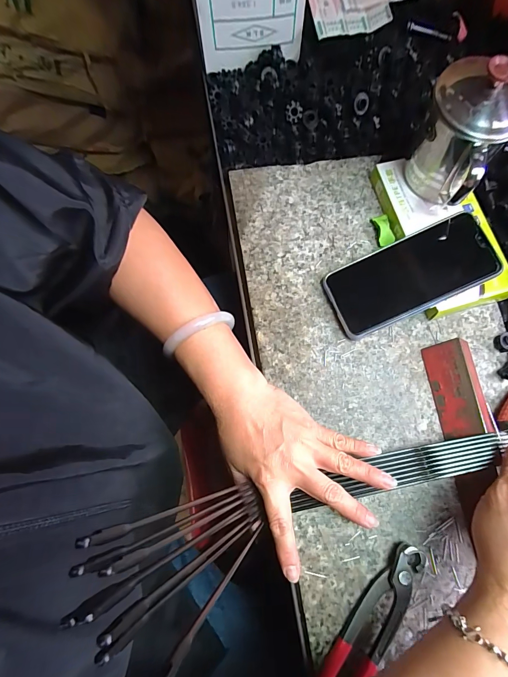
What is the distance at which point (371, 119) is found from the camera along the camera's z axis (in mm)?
406

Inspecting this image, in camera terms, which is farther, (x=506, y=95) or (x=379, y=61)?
(x=379, y=61)

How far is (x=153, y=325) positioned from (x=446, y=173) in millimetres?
310

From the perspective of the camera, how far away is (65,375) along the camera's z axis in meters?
0.244

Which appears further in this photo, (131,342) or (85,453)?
(131,342)

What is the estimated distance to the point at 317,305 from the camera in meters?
0.340

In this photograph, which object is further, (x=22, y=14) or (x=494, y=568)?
(x=22, y=14)

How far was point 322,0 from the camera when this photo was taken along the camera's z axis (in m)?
0.415

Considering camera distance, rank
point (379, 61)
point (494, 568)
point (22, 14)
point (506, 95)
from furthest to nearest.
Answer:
1. point (22, 14)
2. point (379, 61)
3. point (506, 95)
4. point (494, 568)

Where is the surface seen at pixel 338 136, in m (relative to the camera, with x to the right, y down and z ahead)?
(0.100, -0.219, 0.404)

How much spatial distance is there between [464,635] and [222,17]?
23.03 inches

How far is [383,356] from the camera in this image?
0.319 metres

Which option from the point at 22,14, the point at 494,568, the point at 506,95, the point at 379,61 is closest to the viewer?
the point at 494,568

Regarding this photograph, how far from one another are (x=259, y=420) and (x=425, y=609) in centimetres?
21.8

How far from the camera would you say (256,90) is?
16.93 inches

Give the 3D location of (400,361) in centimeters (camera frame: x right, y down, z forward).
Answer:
(14.9, 2.7, 31.7)

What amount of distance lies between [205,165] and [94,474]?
43.99 inches

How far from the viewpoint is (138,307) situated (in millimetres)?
293

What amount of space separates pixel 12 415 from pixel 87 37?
3.163 ft

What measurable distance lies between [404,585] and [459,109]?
41.7 centimetres

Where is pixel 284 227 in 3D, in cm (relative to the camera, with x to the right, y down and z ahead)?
(3.7, -11.2, 37.5)

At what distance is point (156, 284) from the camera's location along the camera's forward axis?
0.289 meters

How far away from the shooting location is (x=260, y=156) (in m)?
0.422
